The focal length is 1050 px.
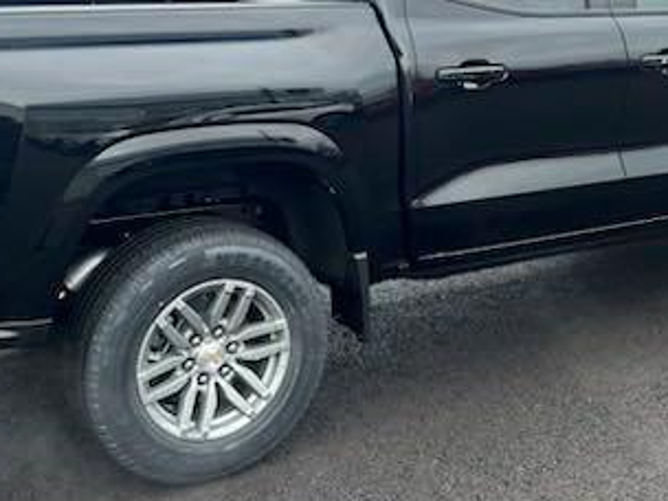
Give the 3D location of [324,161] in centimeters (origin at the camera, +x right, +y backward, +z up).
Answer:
(-3, -329, 28)

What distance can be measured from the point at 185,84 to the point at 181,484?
4.06ft

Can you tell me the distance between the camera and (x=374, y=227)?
351cm

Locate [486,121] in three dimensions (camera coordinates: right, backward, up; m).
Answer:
(0.53, -3.61, 0.44)

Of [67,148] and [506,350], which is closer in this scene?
[67,148]

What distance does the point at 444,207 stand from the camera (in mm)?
3617

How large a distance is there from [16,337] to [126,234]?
19.9 inches

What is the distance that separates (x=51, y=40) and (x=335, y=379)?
184 centimetres

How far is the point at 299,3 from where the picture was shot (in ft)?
11.1

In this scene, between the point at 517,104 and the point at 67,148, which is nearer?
the point at 67,148

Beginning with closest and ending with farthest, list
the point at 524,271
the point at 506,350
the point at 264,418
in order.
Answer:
the point at 264,418 < the point at 506,350 < the point at 524,271

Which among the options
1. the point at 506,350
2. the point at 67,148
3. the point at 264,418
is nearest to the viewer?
the point at 67,148

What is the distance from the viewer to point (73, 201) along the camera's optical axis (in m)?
2.92

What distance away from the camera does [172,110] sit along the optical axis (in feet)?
9.89

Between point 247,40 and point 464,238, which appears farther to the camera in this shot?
point 464,238

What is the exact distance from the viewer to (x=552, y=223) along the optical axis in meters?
3.93

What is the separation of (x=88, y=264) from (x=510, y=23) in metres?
1.67

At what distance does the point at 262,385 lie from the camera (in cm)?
339

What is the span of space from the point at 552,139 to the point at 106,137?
1.68 metres

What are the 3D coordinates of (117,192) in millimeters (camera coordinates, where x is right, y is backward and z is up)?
(-623, -3011, 168)

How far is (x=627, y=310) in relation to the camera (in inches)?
189

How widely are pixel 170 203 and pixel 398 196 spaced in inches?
29.9

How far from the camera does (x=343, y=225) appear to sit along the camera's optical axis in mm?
3470
